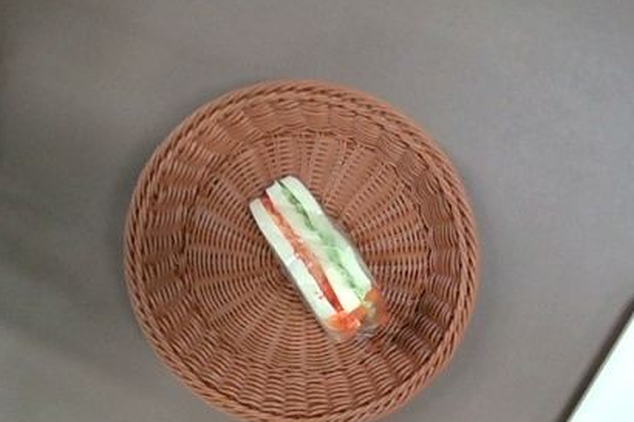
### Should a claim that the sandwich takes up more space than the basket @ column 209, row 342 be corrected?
Yes

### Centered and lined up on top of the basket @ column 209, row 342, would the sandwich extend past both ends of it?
No

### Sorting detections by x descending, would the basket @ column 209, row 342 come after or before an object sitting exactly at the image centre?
After

